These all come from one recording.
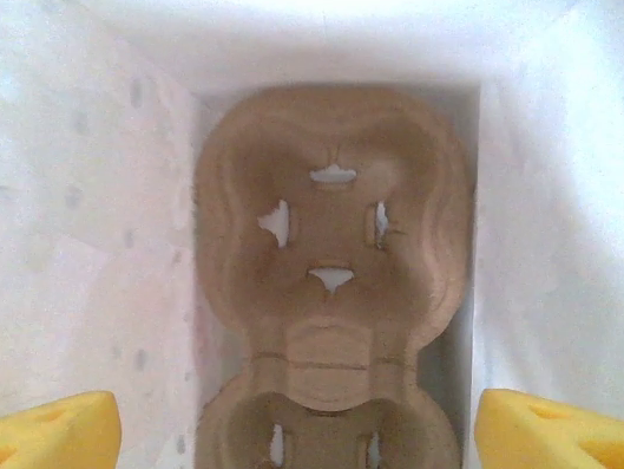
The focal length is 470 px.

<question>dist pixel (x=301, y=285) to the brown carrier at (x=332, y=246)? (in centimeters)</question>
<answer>2.4 cm</answer>
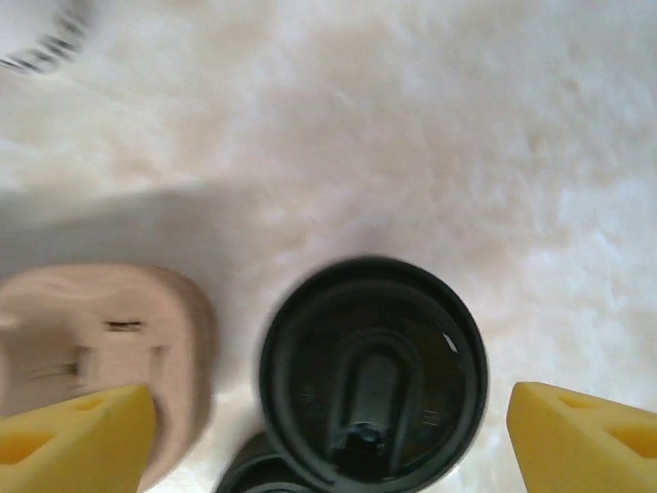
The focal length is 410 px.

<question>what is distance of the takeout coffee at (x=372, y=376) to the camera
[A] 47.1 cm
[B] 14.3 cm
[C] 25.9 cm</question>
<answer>B</answer>
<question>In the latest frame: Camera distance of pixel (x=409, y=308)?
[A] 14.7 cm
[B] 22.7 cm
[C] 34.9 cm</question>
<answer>A</answer>
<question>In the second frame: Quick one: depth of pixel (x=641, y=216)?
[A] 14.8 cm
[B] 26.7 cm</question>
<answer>B</answer>
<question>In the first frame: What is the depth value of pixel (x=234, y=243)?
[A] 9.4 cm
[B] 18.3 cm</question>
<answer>B</answer>
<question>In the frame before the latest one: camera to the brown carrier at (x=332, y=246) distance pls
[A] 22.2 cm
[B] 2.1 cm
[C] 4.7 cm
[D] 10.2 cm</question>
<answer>A</answer>
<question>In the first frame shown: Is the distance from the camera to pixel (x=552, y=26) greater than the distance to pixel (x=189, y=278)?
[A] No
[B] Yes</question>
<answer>A</answer>
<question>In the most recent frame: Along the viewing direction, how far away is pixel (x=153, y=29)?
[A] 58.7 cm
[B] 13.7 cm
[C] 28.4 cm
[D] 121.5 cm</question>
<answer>C</answer>
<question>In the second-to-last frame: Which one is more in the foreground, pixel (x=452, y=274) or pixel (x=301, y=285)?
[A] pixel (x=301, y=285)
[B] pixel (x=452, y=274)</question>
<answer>B</answer>
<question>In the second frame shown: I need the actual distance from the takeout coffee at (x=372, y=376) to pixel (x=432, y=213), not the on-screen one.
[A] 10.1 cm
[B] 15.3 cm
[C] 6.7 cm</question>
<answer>B</answer>
